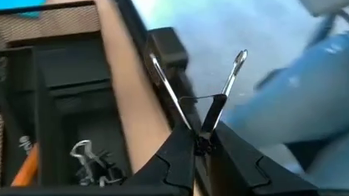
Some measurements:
- In terms of distance from the camera, does the surface at (139, 160) exceed the surface at (91, 41)?
A. Yes
B. No
- B. No
- What is the distance between the camera and the surface at (6, 42)?
A. 12 inches
B. 6 inches
- A. 12 inches
- How far does the camera sit from the surface at (95, 14)?
A. 84 inches
B. 44 inches
C. 23 inches
D. 12 inches
- D. 12 inches
- What's the camera depth reading for the surface at (95, 147)?
A. 20 inches
B. 40 inches
C. 5 inches
D. 10 inches
- D. 10 inches
- Which of the two, the surface at (67, 76) or the surface at (267, 33), is further from the camera?
A. the surface at (267, 33)
B. the surface at (67, 76)
- A. the surface at (267, 33)
- How much is the distance from the surface at (267, 33) to the surface at (6, 42)?
A. 134 inches
B. 52 inches
C. 84 inches
- B. 52 inches
- How far from the surface at (95, 147) is the surface at (67, 76)?
A. 4 inches
B. 2 inches
- A. 4 inches
